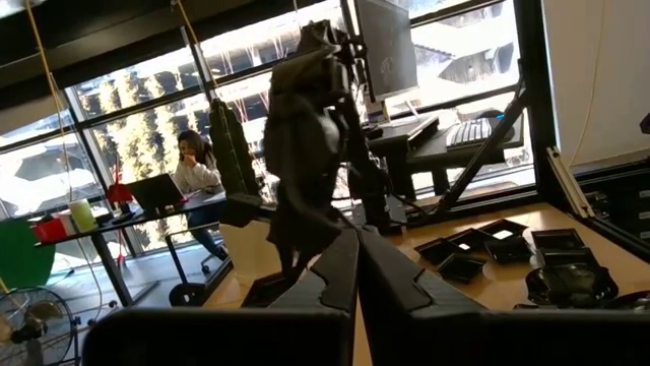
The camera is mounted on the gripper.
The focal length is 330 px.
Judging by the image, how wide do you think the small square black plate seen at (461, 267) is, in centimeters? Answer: 6.0
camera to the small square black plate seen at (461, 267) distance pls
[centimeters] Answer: 52.6
